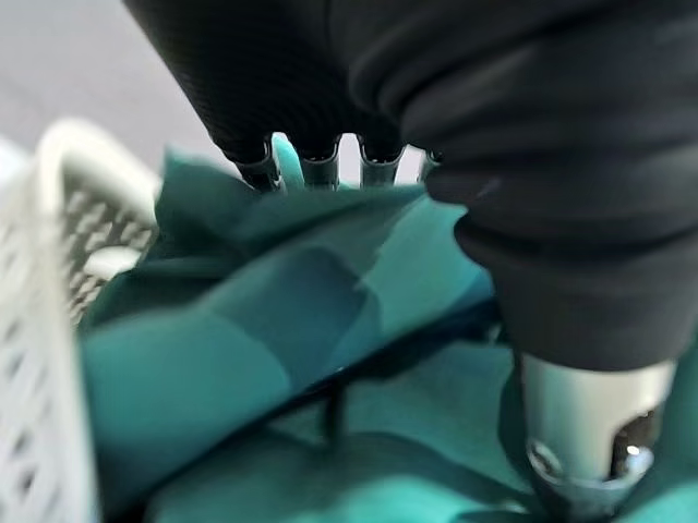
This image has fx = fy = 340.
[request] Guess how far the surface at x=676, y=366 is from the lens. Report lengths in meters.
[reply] 0.098 m
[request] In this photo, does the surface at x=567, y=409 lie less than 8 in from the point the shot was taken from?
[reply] yes
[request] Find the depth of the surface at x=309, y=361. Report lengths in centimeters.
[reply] 10.3 cm
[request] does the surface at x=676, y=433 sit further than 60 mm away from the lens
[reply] yes
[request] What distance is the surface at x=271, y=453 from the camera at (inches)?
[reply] 3.9 in
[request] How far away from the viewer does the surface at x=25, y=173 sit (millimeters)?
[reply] 110 mm
